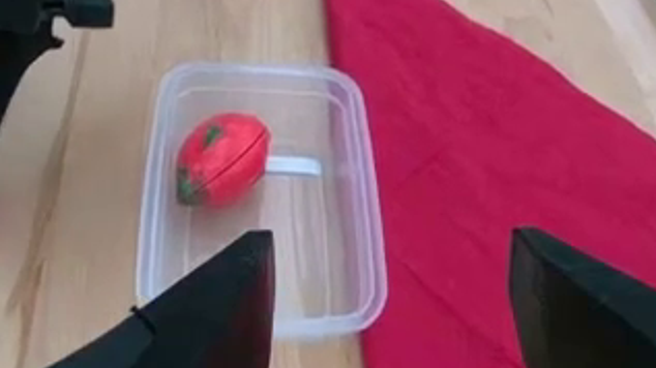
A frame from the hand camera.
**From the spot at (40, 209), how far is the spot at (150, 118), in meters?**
About 0.092 meters, straight-line.

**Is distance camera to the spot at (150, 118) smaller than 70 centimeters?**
yes

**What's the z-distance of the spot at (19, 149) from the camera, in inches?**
Roughly 16.1 inches from the viewpoint.

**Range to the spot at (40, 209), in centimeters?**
Estimated at 38.6 centimeters.

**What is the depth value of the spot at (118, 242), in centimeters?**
Maybe 38.3 centimeters.

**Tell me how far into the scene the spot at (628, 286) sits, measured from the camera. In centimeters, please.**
About 8.2 centimeters.

